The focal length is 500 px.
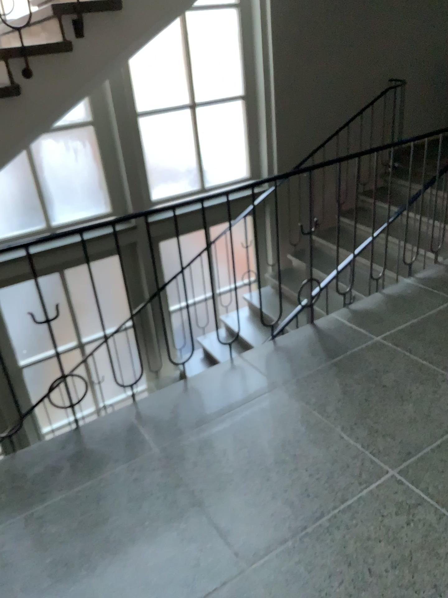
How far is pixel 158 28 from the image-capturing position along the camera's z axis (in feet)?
9.05

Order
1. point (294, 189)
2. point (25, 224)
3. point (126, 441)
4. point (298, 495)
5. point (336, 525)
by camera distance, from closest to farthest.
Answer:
point (336, 525) → point (298, 495) → point (126, 441) → point (294, 189) → point (25, 224)

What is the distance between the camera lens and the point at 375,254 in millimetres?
3186

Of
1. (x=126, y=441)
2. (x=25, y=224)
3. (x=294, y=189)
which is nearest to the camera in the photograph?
(x=126, y=441)

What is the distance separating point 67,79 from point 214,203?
39.3 inches

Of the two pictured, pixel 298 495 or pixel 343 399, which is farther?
pixel 343 399

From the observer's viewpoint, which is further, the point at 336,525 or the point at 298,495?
the point at 298,495

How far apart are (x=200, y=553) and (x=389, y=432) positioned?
0.92m

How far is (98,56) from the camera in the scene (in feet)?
8.40

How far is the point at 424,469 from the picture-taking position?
1.91 meters

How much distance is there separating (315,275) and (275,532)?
1516mm

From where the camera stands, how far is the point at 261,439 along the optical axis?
2.14 m

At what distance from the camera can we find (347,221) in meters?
2.88

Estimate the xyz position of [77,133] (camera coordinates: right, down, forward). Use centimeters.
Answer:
(-132, -144, 453)

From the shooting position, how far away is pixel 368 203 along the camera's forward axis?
2.93 metres

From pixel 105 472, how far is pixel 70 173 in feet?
10.8

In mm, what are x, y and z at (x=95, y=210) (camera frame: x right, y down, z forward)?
(-1233, -796, 4867)

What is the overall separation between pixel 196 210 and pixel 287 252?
649 millimetres

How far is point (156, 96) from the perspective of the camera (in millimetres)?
4730

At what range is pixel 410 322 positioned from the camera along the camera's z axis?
113 inches

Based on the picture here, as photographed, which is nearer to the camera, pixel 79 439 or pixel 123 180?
pixel 79 439

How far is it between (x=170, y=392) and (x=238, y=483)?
69 centimetres

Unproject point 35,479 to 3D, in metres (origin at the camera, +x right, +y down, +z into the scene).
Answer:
(-0.77, 0.76, 2.06)
